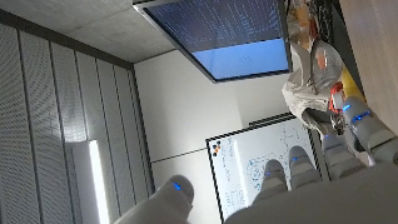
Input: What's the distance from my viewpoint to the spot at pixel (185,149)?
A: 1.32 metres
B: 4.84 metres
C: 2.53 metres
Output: C
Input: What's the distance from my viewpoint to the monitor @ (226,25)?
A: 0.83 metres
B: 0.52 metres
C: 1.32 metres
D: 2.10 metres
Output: A
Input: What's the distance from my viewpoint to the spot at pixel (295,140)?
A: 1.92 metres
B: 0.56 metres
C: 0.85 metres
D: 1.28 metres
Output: A
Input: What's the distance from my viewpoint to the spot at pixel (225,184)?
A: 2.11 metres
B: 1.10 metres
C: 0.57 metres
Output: A
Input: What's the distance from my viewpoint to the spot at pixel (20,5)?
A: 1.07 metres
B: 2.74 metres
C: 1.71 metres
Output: C
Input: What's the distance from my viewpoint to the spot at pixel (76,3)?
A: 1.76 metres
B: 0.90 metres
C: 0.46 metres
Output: A
